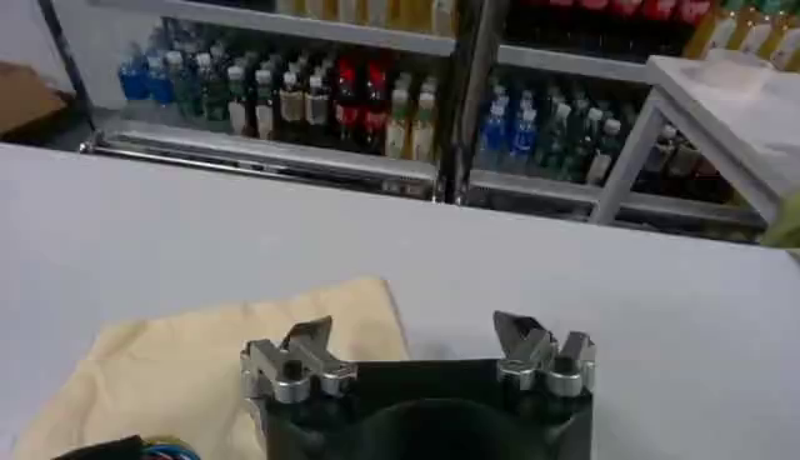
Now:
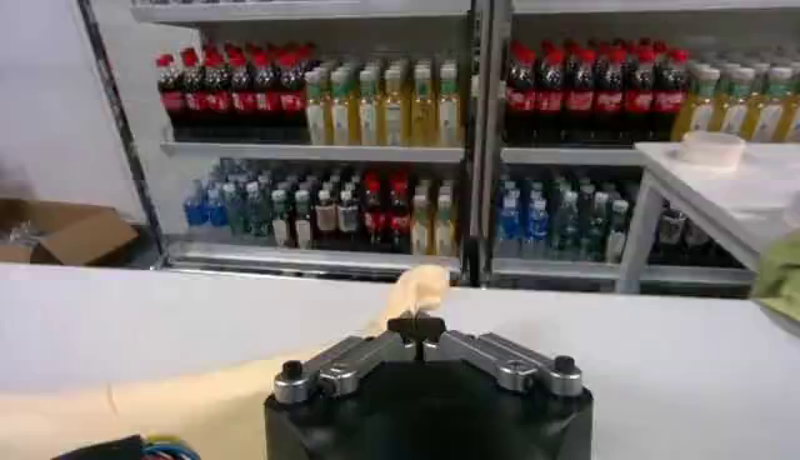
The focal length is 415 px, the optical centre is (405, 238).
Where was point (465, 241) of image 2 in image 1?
[444, 148]
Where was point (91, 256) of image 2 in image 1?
[11, 125]
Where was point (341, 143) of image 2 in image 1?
[314, 15]
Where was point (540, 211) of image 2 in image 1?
[528, 123]
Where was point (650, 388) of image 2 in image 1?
[685, 349]
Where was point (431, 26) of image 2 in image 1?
out of view
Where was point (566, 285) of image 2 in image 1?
[543, 205]
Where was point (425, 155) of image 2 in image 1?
[410, 43]
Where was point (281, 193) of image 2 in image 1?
[239, 71]
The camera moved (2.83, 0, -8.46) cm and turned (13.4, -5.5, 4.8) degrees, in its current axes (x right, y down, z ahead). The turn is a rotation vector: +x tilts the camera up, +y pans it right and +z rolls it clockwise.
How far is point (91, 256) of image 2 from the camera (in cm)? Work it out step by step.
In image 1: (11, 125)
Lens distortion: small
With the camera's turn undone = (11, 125) rotated by (-13.4, 5.5, -4.8) degrees = (86, 258)
Parallax in x = 86 − 91 = -5 px, too small to triangulate
Depth ≈ 181.8 cm
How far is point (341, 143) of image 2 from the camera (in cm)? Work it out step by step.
In image 1: (314, 15)
Lens distortion: small
With the camera's turn undone = (314, 15) rotated by (-13.4, 5.5, -4.8) degrees = (349, 136)
Parallax in x = 349 − 341 = 8 px, too small to triangulate
Depth ≈ 115.7 cm
